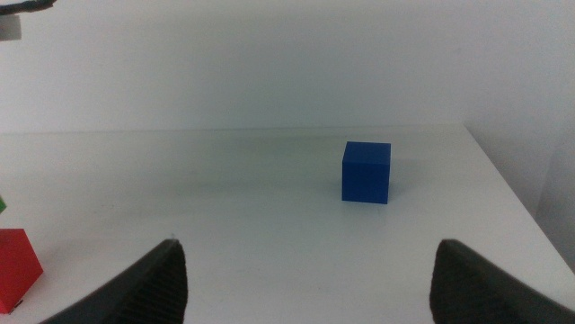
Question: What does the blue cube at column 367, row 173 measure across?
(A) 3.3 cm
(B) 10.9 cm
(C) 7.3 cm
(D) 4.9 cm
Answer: D

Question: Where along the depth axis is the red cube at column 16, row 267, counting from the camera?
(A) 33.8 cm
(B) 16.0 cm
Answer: A

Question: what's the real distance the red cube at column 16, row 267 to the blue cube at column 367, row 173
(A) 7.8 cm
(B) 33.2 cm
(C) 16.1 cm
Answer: B

